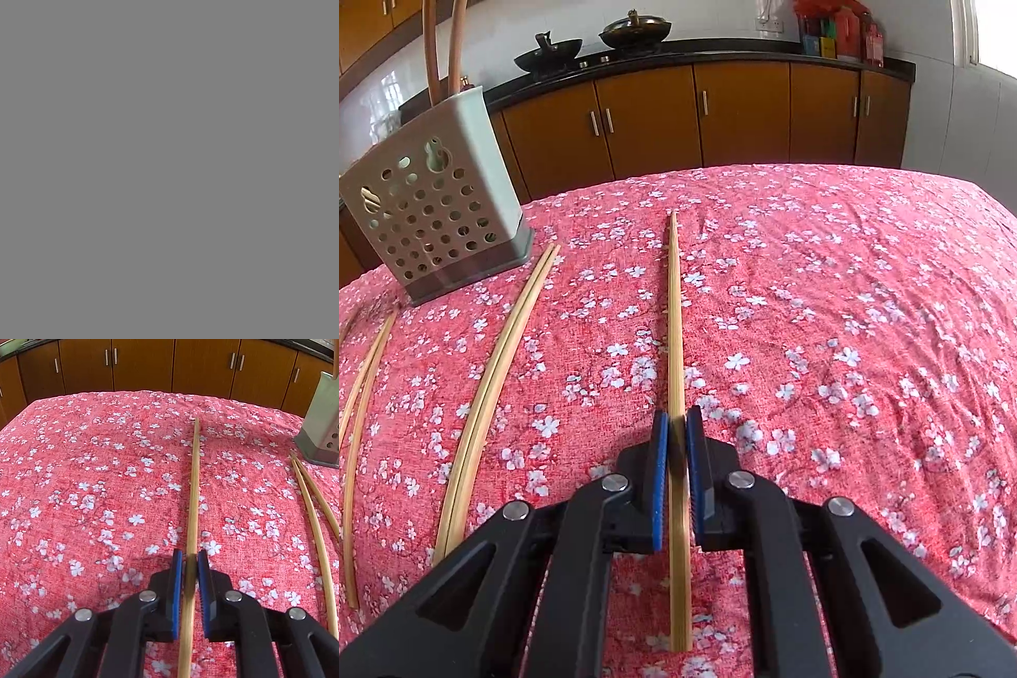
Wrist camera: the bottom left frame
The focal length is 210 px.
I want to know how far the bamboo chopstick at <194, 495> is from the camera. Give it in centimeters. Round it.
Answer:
16 cm
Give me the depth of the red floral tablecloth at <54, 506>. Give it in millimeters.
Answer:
154 mm
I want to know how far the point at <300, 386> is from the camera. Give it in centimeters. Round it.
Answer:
100 cm
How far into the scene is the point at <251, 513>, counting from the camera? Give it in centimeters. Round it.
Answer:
15 cm
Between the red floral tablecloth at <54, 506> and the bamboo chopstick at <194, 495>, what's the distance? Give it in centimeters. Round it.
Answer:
12 cm
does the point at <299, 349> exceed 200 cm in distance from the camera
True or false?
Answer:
false
